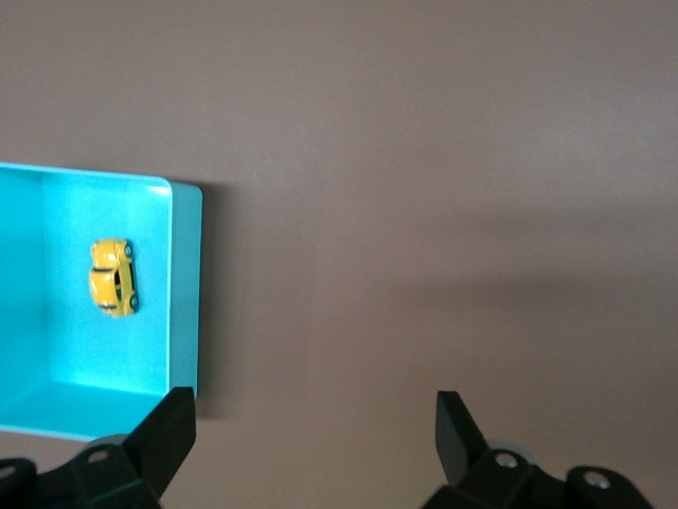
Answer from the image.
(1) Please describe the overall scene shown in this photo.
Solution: A bright blue open container holding a small yellow toy car rests on a plain brownish-grey surface at the left of the view. Two black gripper fingers extend into the view from the bottom edge. The rest of the surface is empty, with some soft shadows and reflections.
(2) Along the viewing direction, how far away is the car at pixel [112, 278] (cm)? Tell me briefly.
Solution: The car at pixel [112, 278] has a depth from the camera of 52.2cm.
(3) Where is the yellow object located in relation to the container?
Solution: The yellow object is inside the container.
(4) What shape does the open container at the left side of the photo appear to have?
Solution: Rectangular with rounded corners
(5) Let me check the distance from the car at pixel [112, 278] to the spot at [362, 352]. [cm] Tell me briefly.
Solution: From the car at pixel [112, 278] to the spot at [362, 352] it is 33.7cm.
